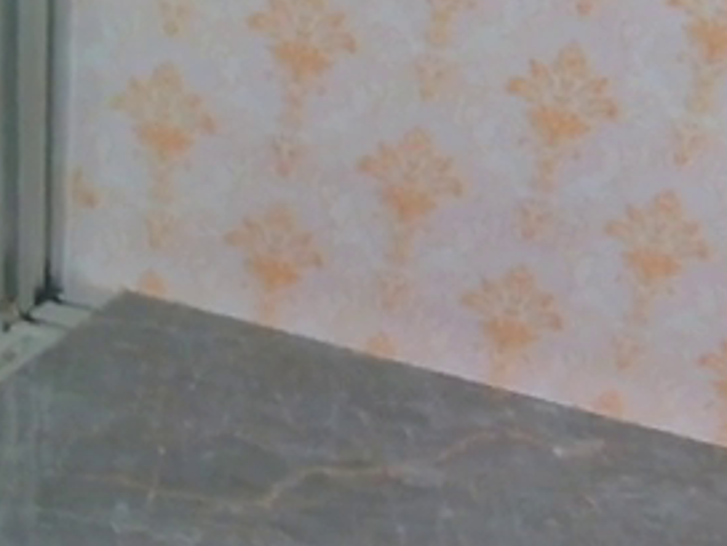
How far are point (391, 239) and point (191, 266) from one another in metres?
0.12

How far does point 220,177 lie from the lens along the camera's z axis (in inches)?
25.02

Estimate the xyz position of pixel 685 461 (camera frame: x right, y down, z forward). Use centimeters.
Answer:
(17.4, 10.1, 54.7)

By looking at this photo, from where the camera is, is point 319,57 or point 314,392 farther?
point 319,57

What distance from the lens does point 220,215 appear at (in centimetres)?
64.2

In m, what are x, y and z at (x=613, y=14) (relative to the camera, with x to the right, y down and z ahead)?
(0.130, -0.133, 0.548)

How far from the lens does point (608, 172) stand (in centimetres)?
57.2

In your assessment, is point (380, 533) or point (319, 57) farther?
point (319, 57)

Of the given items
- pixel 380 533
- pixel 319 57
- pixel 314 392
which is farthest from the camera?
pixel 319 57

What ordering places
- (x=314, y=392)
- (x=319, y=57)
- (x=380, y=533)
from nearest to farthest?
(x=380, y=533)
(x=314, y=392)
(x=319, y=57)

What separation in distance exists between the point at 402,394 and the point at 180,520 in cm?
16.4

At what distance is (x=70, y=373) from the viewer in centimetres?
54.6

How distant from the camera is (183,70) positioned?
623mm

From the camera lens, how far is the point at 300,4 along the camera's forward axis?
593mm

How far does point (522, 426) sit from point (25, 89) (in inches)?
12.82

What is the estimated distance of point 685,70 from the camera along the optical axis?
0.55 meters

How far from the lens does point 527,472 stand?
0.52 m

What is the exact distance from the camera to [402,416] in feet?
1.81

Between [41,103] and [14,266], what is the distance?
0.10 m

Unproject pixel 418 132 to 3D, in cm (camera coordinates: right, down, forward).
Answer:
(3.2, -7.6, 59.5)

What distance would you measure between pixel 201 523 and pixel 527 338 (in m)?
0.24

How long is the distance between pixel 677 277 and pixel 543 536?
18.8 centimetres
